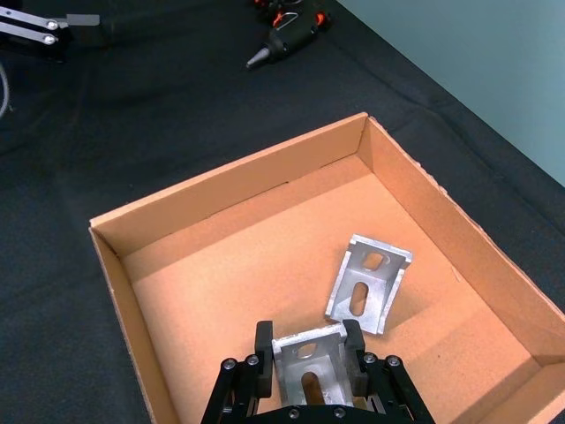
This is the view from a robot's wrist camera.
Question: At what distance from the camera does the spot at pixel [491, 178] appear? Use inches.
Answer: Its depth is about 11.0 inches.

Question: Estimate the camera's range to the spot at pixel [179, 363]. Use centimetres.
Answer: It's roughly 19.7 centimetres from the lens.

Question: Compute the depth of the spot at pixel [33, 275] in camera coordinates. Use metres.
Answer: Somewhere near 0.221 metres.

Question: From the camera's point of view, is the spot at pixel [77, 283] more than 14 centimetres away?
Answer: yes

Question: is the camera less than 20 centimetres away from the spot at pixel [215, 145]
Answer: no

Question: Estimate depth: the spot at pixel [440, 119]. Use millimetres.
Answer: I'd estimate 312 millimetres.

